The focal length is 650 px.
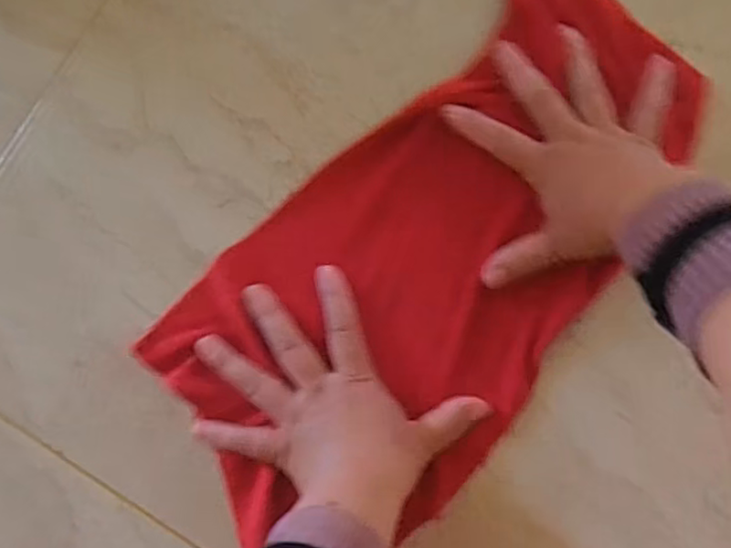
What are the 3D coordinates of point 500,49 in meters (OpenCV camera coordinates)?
(0.094, -0.156, 0.459)

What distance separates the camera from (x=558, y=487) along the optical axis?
423mm

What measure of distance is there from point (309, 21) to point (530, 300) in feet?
0.845

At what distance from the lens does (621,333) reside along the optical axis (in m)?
0.424

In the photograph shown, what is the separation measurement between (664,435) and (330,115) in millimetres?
314

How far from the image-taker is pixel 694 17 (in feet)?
1.504

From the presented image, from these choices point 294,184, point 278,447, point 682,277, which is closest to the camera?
point 682,277

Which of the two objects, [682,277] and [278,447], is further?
[278,447]

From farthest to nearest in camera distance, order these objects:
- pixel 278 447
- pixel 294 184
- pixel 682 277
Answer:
pixel 294 184
pixel 278 447
pixel 682 277

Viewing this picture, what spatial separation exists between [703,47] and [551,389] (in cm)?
26.2

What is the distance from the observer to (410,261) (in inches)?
17.54

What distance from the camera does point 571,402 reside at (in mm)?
430

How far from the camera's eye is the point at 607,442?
422mm

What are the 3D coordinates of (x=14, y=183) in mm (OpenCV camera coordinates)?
(-257, -66, 485)

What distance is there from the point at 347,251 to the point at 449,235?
70mm

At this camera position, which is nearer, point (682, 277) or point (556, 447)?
point (682, 277)

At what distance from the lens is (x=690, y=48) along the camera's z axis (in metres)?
0.459

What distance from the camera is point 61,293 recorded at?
1.534 ft

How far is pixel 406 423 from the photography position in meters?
0.413

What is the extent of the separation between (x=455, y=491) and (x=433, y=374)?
7.8 cm

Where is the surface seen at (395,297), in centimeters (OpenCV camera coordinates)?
(2.0, 1.6, 44.3)

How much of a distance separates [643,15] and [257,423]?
39.1 cm
